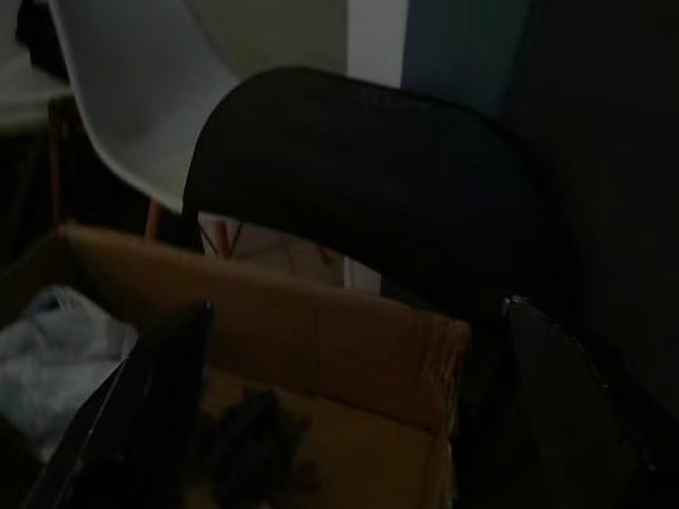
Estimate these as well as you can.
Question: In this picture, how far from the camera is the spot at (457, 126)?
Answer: 459 millimetres

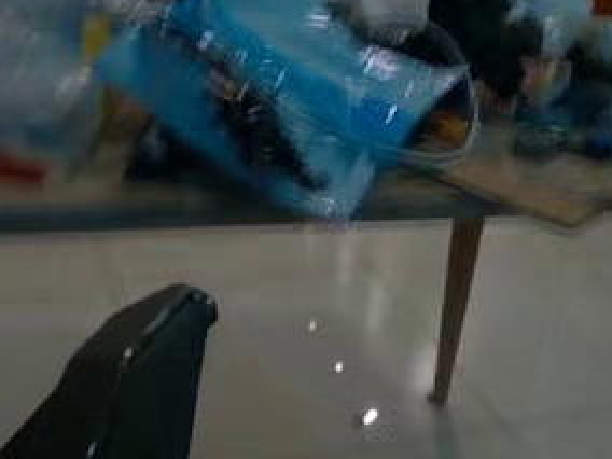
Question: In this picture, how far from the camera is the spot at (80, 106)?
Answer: 523 millimetres

